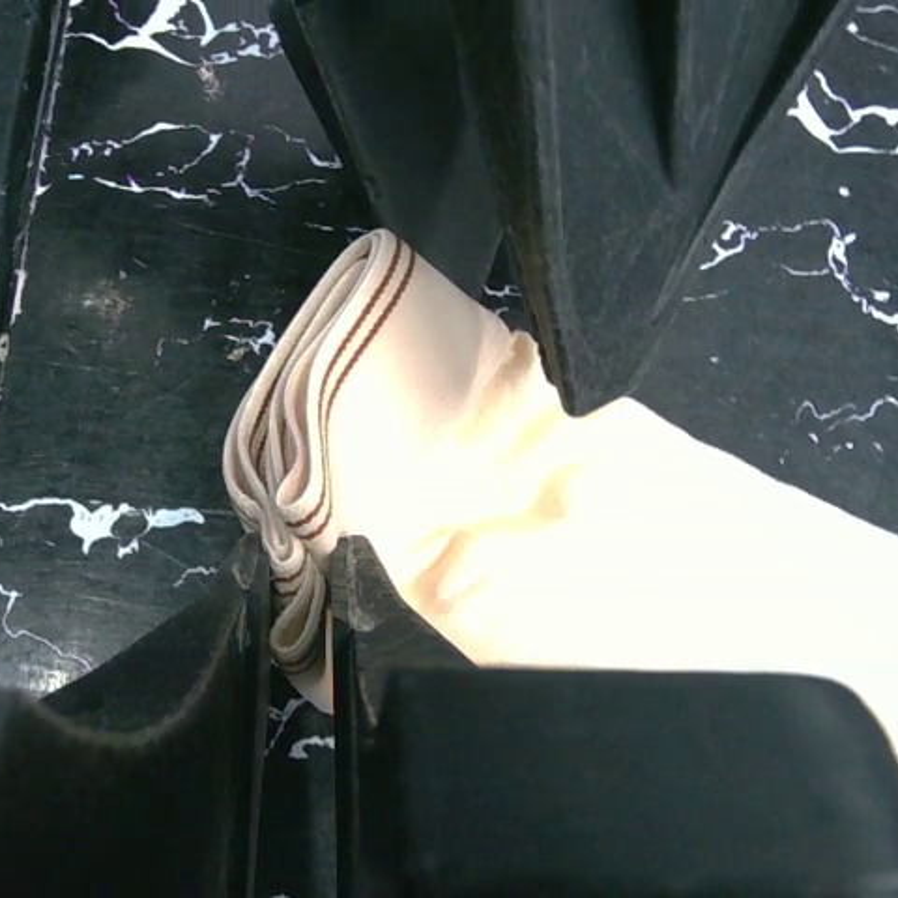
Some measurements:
Taken left-right from the claw, the cloth @ (x=590, y=543) is located 5.7cm right.
